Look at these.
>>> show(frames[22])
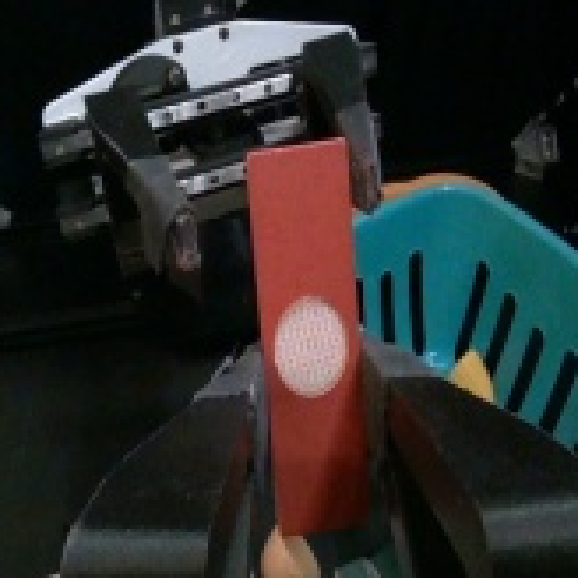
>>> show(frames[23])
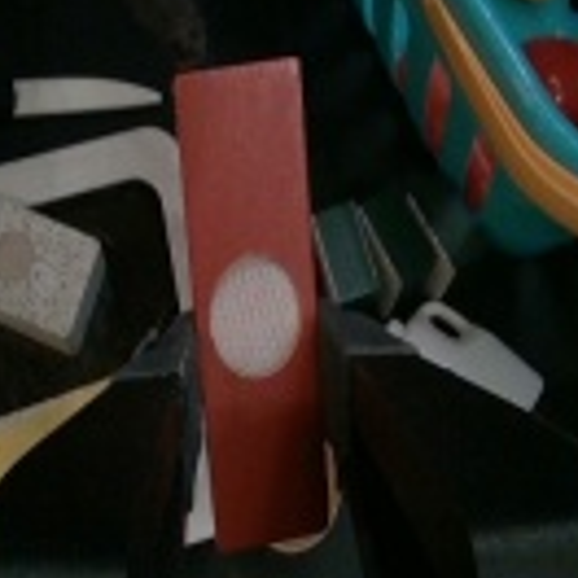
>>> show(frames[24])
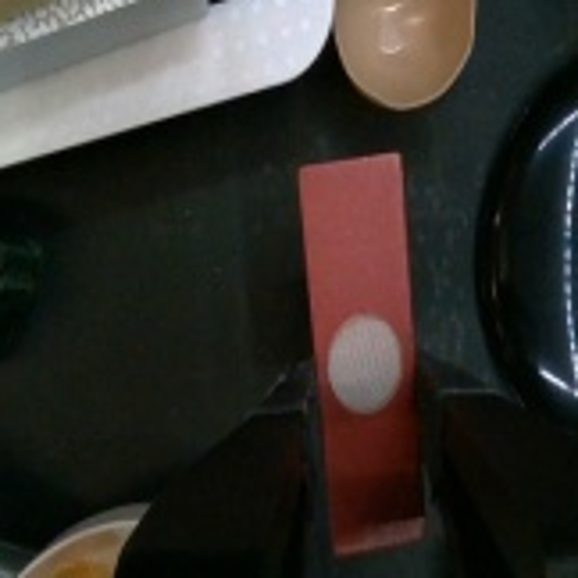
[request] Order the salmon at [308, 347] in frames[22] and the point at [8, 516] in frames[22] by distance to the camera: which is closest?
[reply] salmon at [308, 347] in frames[22]
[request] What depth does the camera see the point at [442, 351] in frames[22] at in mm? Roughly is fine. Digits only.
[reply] 513
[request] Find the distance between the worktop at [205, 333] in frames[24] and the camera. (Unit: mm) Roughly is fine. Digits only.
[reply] 203
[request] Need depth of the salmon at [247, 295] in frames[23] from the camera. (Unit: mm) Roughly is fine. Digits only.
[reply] 132
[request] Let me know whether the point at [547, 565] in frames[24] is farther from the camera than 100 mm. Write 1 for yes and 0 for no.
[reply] 0
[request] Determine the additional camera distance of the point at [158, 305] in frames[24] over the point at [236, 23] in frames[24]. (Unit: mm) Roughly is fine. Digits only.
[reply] 44
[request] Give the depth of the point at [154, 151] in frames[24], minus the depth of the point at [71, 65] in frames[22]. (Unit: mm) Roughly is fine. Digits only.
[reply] -434
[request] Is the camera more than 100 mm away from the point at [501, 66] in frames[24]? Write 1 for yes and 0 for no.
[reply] 1
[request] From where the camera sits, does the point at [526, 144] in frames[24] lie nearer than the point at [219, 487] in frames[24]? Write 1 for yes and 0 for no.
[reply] 0
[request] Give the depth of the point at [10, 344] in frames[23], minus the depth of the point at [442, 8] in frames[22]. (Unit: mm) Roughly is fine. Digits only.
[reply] -336
